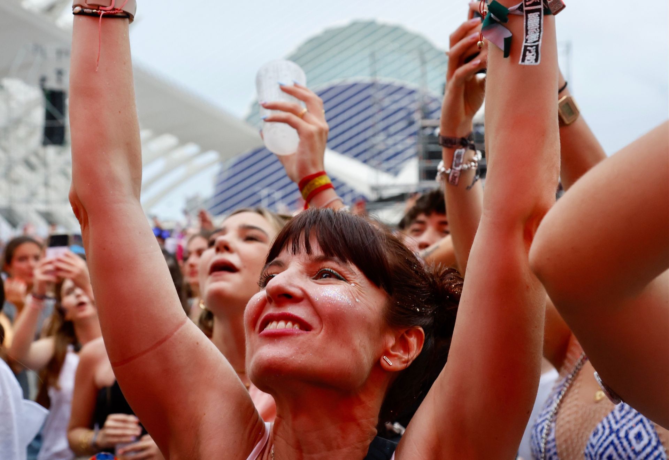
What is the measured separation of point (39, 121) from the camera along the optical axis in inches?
918

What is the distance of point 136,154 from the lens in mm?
1496

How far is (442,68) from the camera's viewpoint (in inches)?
1409

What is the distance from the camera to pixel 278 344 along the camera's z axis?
1354 millimetres

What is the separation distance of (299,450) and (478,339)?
1.54ft

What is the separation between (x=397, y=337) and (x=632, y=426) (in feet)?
2.05

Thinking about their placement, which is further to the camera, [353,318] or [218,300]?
[218,300]

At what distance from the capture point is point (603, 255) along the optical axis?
2.86ft

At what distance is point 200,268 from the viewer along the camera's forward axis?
113 inches

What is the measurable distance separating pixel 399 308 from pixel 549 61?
635 millimetres

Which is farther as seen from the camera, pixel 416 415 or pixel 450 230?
pixel 450 230

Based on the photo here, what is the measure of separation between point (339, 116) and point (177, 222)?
1280 inches

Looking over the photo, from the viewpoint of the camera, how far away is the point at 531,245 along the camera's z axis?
3.28 ft

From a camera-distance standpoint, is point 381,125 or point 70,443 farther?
point 381,125

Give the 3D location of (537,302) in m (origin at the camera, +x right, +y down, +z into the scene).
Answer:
(0.37, 0.13, 1.22)

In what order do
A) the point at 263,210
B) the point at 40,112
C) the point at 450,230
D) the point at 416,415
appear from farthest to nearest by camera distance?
the point at 40,112 > the point at 263,210 > the point at 450,230 > the point at 416,415

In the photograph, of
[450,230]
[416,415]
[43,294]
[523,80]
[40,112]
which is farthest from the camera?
[40,112]

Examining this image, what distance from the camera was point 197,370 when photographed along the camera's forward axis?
146 centimetres

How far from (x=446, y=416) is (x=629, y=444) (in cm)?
60

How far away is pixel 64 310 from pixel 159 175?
2849 centimetres

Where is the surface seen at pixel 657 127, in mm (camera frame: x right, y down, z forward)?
(419, -133, 880)

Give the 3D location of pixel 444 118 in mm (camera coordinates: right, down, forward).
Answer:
(329, -334, 2021)

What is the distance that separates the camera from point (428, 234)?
3.22 meters
